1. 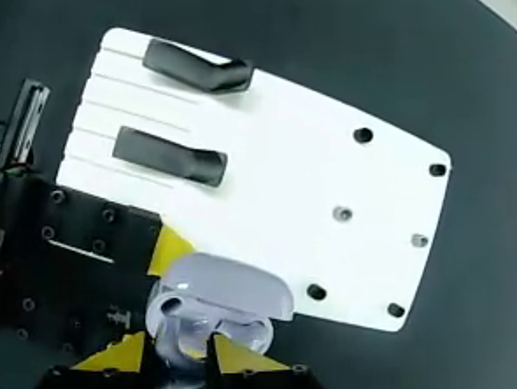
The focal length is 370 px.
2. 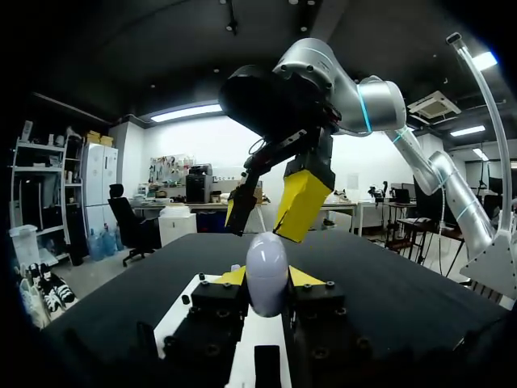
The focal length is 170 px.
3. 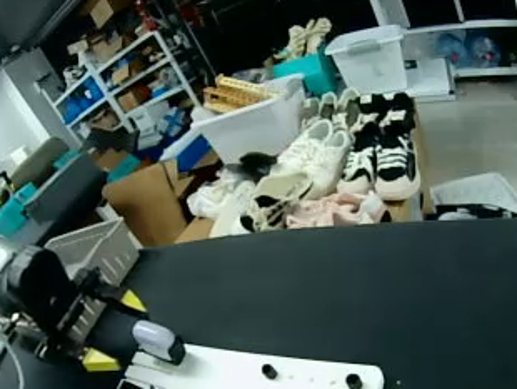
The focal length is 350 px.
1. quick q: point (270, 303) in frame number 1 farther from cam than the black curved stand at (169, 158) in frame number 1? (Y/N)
N
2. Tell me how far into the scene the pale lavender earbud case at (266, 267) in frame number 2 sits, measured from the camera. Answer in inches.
Looks like 3.4 inches.
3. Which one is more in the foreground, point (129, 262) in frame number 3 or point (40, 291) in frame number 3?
Point (40, 291) in frame number 3 is nearer.
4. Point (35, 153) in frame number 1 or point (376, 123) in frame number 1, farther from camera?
My answer is point (376, 123) in frame number 1.
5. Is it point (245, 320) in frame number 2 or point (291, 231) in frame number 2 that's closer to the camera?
Point (291, 231) in frame number 2 is closer.
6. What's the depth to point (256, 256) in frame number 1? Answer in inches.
Depth: 10.2 inches.
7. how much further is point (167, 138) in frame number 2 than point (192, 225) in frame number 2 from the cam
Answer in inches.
About 33.1 inches further away.
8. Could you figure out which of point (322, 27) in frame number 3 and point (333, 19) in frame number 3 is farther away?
My answer is point (333, 19) in frame number 3.
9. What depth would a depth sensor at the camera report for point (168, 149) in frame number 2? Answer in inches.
It's about 118.2 inches away.
